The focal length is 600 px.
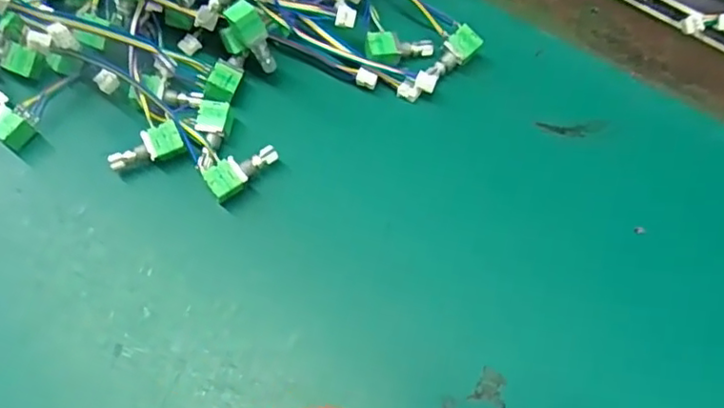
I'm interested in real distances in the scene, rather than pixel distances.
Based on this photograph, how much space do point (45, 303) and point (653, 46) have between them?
696 mm

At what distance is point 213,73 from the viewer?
0.779 feet

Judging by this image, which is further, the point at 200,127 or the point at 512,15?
the point at 512,15

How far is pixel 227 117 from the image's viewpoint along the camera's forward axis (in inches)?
9.21

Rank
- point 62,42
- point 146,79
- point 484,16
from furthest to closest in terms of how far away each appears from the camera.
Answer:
point 484,16
point 146,79
point 62,42

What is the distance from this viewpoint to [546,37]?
0.262 m

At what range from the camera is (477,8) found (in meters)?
0.267

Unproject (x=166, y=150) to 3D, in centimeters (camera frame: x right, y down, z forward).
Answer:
(-7.4, -2.0, 22.7)

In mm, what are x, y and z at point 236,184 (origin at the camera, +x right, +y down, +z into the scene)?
(-46, -7, 219)

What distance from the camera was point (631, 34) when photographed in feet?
0.859

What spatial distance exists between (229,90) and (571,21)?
0.501ft

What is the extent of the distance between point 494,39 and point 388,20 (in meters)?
0.048

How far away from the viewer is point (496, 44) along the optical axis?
25.8cm

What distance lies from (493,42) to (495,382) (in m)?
0.144

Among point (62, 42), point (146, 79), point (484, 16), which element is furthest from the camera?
point (484, 16)

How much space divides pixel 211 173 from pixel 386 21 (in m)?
0.109

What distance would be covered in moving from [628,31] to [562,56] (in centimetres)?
3.4

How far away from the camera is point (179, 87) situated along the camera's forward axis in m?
0.244

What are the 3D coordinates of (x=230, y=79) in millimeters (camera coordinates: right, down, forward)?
(-53, -50, 239)

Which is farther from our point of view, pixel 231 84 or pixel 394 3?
pixel 394 3

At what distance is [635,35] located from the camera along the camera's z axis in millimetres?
262

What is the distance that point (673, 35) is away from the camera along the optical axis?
0.265m

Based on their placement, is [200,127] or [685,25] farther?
[685,25]
